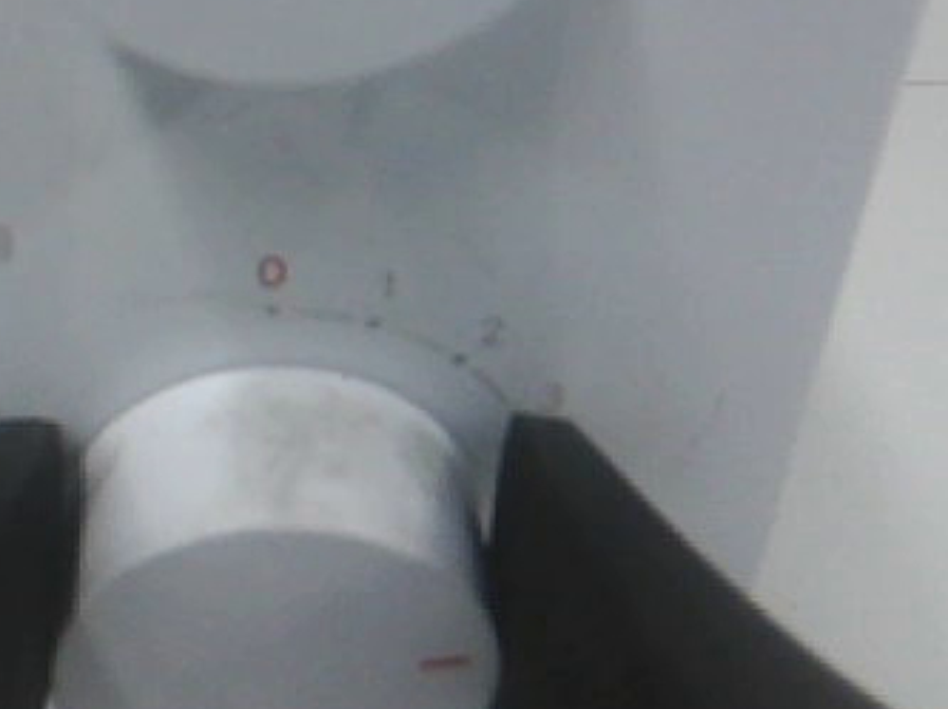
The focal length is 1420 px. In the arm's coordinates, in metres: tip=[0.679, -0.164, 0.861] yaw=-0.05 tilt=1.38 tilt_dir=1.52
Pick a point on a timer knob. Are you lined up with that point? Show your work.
Timer knob: at (277, 548)
Spot straight below the gripper: (276, 524)
Error right in the image ≈ 0.000 m
Error up in the image ≈ -0.013 m
Image right, in the arm's axes = (cos(yaw), sin(yaw)) = (cos(-0.05), sin(-0.05)) = (0.999, -0.050)
Image up, in the arm's axes = (-sin(yaw), cos(yaw)) = (0.050, 0.999)
Move = error right × image right + error up × image up = 0.000 × (0.999, -0.050) + (-0.013) × (0.050, 0.999) = (-0.001, -0.013) m
Target = tip + move = (0.679, -0.164) + (-0.001, -0.013) = (0.678, -0.177) m
Distance to move = √((-0.001)² + (-0.013)²) = 0.013 m
Lined up (within 0.02 m)? 0.013 < 0.02, so yes
